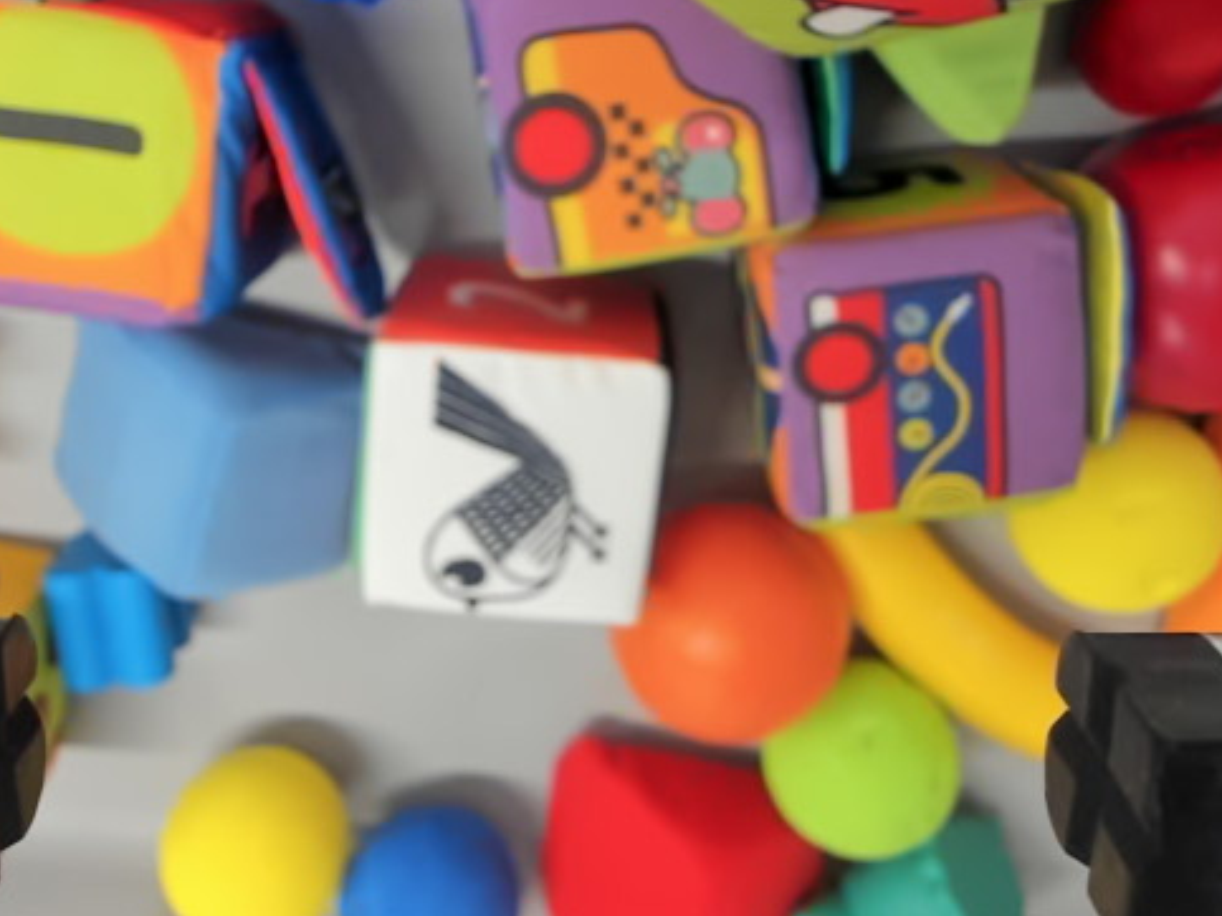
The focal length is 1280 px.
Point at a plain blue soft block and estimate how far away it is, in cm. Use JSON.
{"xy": [216, 451], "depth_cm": 37.1}
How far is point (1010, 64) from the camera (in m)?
0.311
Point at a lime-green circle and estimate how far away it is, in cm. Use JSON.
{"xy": [77, 140], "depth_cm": 32.0}
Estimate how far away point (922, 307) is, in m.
0.323
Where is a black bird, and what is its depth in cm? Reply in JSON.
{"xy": [514, 476], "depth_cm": 34.1}
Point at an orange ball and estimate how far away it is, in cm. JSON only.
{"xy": [740, 621], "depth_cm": 37.1}
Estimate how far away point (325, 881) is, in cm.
42.5
